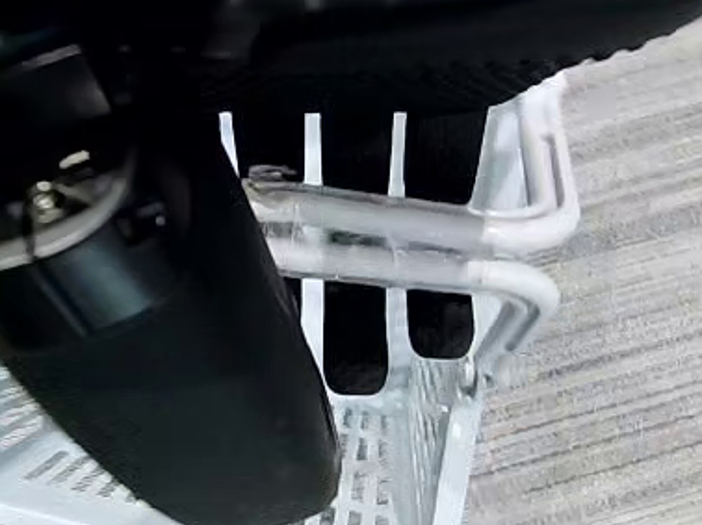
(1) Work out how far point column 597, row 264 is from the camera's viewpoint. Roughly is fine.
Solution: I'd estimate 70 centimetres.
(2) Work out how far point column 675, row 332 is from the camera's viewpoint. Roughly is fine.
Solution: I'd estimate 67 centimetres.
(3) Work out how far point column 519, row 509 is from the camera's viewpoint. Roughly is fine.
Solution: I'd estimate 59 centimetres.
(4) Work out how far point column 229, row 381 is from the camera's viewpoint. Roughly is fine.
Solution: I'd estimate 7 centimetres.
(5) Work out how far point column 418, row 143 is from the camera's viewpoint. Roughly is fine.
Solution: I'd estimate 12 centimetres.
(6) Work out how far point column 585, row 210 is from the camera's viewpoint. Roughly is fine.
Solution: I'd estimate 72 centimetres.
